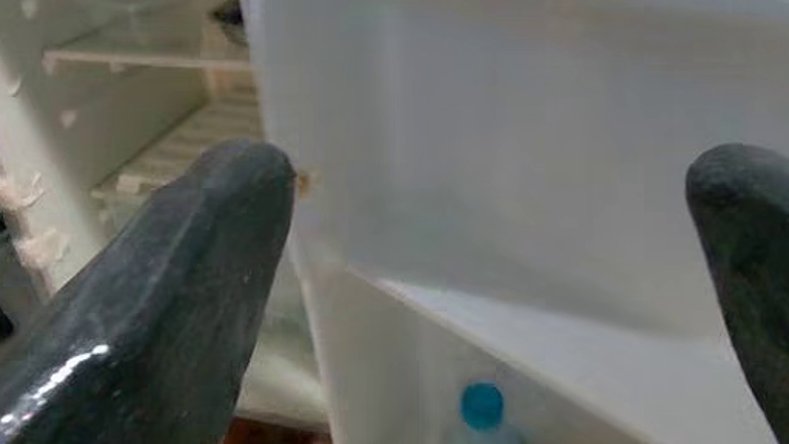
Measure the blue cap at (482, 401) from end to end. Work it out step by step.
Actual size ≈ 3.2 cm
Edges: (482, 383), (482, 429)
Apparent size = 429 - 383 = 46 px
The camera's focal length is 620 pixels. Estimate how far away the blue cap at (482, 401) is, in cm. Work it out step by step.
Depth = focal length · actual size / apparent size = 620 · 3.2 / 46 = 43.1 cm
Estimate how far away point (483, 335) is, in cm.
35.2
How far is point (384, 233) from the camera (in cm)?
43.3
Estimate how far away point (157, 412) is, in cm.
6.1
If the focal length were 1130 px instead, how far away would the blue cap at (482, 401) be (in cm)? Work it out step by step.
Depth = focal length · actual size / apparent size = 1130 · 3.2 / 46 = 78.6 cm
